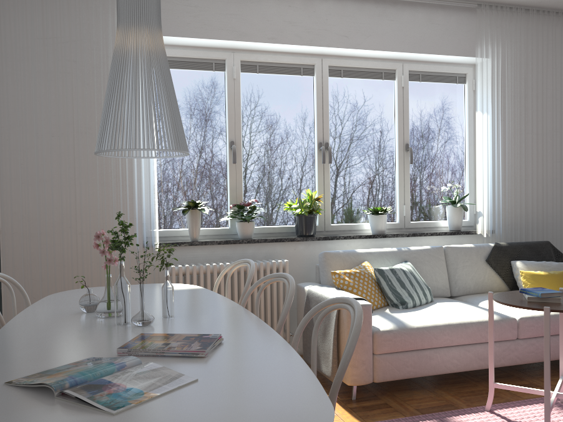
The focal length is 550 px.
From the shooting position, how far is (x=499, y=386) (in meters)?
3.09

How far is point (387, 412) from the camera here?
3.16 metres

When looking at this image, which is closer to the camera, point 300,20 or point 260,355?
point 260,355

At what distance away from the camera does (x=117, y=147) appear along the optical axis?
161 cm

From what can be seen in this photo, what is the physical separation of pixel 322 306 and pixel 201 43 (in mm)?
3047

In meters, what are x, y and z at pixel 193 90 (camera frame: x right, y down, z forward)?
(-0.69, -0.95, 4.38)

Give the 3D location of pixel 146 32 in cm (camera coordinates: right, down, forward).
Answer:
(-41, -54, 168)

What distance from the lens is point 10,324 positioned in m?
2.07

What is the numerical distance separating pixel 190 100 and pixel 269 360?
3.19 m

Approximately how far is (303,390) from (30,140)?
3.13 m

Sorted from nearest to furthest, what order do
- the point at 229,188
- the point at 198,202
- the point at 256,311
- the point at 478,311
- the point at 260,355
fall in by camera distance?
the point at 260,355 < the point at 256,311 < the point at 478,311 < the point at 198,202 < the point at 229,188

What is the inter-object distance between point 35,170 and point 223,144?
141 cm

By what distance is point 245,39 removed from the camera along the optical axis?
13.9 feet

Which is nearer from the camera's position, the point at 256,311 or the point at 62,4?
the point at 256,311

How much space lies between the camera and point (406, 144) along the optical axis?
16.0 ft

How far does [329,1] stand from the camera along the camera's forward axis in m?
4.44

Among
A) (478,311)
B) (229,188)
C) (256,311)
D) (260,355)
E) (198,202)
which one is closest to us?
(260,355)

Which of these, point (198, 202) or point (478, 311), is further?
point (198, 202)

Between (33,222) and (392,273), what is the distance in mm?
2500

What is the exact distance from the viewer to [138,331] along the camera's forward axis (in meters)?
1.93

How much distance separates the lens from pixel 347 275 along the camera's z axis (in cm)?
382

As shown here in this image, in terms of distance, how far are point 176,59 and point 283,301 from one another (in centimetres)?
205

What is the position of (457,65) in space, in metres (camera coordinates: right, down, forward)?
(1.60, -1.32, 5.06)
